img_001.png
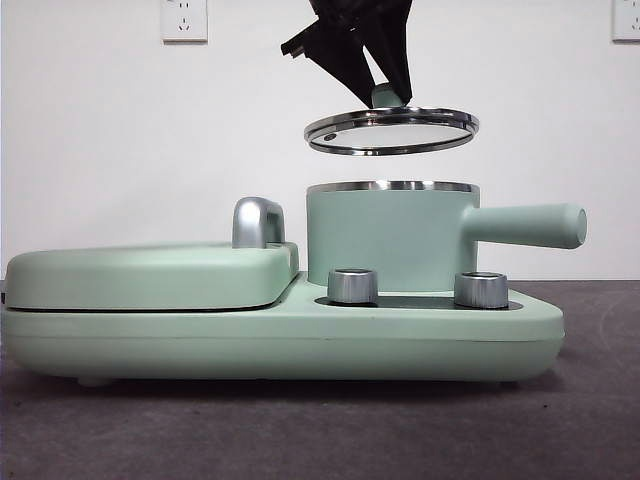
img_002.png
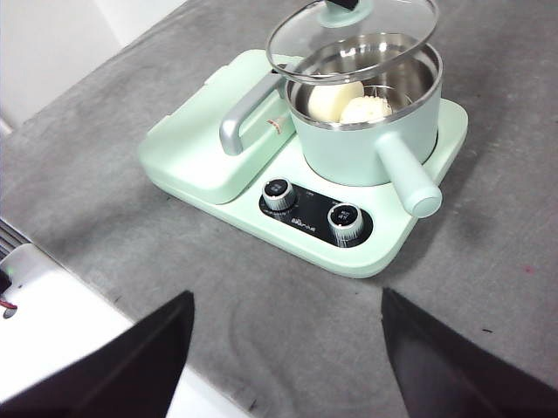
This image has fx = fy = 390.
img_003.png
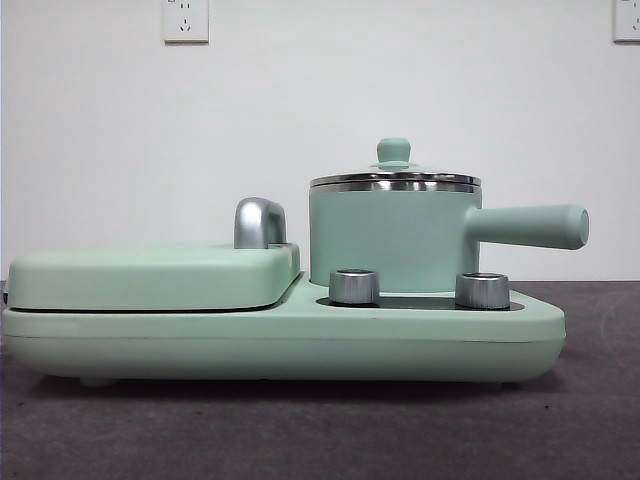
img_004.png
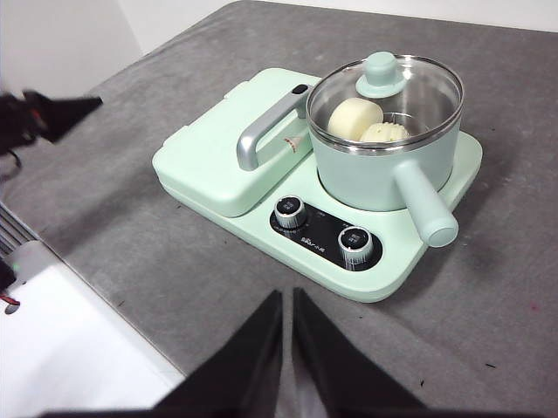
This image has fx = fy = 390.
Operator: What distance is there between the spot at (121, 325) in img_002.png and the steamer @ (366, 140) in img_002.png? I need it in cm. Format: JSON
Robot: {"value_cm": 33.5}
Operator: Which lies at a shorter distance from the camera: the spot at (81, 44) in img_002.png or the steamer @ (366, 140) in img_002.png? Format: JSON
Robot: {"value": "steamer @ (366, 140) in img_002.png"}
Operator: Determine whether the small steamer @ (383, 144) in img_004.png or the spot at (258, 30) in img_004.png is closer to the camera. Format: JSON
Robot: {"value": "small steamer @ (383, 144) in img_004.png"}
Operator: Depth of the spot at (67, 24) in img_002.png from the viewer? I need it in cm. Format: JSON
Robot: {"value_cm": 141.7}
